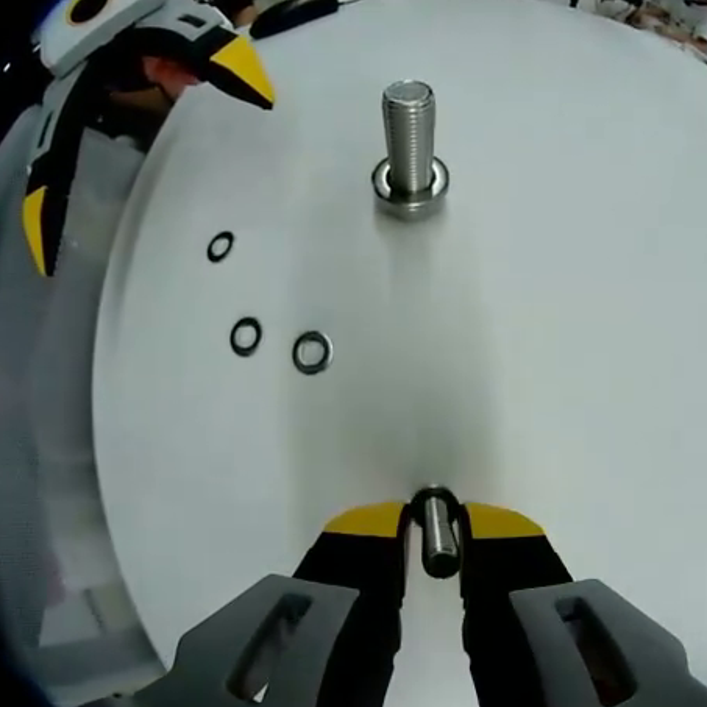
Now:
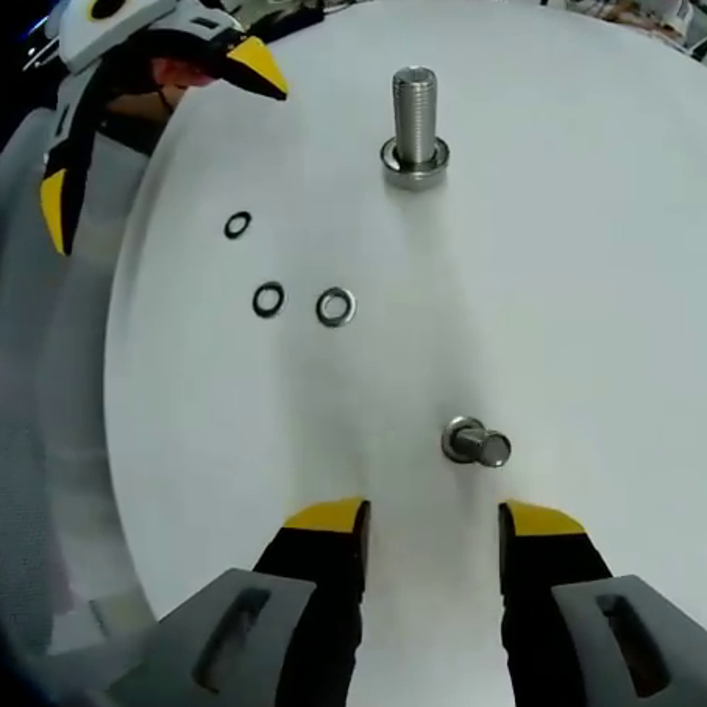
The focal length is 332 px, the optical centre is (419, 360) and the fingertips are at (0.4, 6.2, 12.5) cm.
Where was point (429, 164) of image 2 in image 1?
[425, 194]
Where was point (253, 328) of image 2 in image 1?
[230, 365]
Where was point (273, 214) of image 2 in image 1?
[258, 236]
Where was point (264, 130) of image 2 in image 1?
[257, 137]
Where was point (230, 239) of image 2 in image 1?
[212, 263]
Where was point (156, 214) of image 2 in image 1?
[146, 225]
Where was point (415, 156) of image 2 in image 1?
[410, 184]
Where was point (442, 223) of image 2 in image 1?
[437, 257]
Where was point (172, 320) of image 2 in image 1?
[154, 345]
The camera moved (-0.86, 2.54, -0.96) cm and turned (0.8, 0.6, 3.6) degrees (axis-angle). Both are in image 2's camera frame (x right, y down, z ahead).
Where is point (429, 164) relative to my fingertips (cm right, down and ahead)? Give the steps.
Match in image 1: (425, 194)
Lens distortion: too large to triangulate
Depth ≈ 14.8 cm
Right of the camera ≈ 0.5 cm
Down from the camera ≈ -10.0 cm
Offset = (right, down, depth) − fingertips = (0.5, -10.0, 14.8) − (0.4, 6.2, 12.5) = (0.1, -16.2, 2.3) cm
Between the fingers? no
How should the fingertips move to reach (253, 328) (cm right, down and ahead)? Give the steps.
Match in image 1: (230, 365)
Lens distortion: too large to triangulate
Depth ≈ 14.9 cm
Right of the camera ≈ -8.2 cm
Down from the camera ≈ -1.6 cm
Offset = (right, down, depth) − fingertips = (-8.2, -1.6, 14.9) − (0.4, 6.2, 12.5) = (-8.6, -7.8, 2.4) cm
Between the fingers? no
